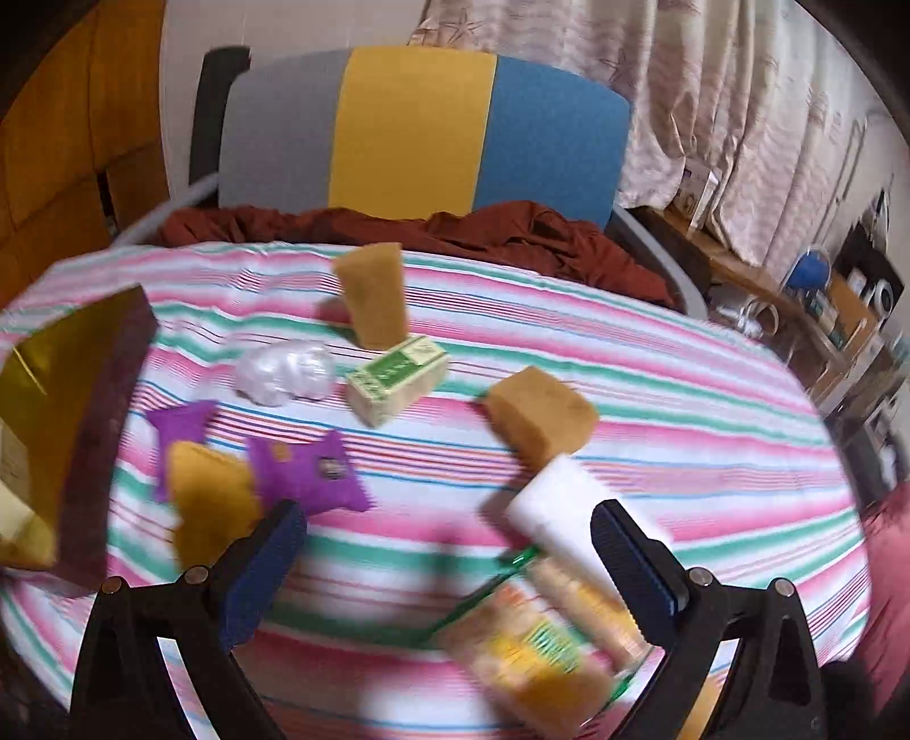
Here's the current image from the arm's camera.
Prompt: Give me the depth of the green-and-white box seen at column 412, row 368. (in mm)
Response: 234 millimeters.

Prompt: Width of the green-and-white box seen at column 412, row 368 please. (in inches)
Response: 1.5 inches.

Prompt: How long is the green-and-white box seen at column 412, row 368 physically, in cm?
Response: 7.5 centimeters.

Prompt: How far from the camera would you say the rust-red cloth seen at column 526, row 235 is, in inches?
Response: 19.0 inches.

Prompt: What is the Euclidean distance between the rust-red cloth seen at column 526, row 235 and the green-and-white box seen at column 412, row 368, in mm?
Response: 367 millimeters.

